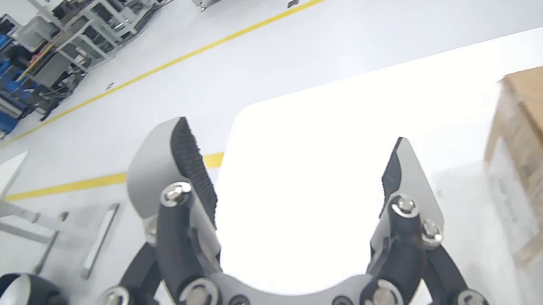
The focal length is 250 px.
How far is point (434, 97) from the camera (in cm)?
41.7
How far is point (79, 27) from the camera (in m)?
3.845
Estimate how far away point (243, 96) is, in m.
1.704
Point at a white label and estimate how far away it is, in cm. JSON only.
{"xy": [519, 222], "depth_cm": 22.8}
